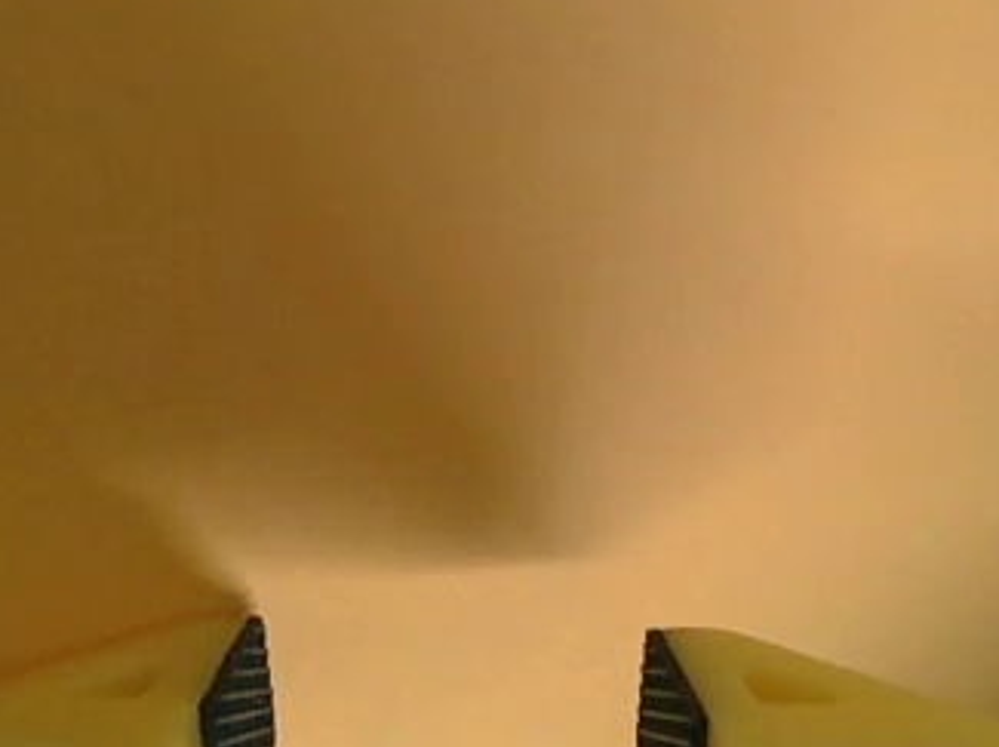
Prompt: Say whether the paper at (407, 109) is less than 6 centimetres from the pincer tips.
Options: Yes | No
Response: Yes

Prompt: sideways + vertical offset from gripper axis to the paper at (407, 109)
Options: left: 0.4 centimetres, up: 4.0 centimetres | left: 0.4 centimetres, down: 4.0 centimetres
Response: left: 0.4 centimetres, up: 4.0 centimetres

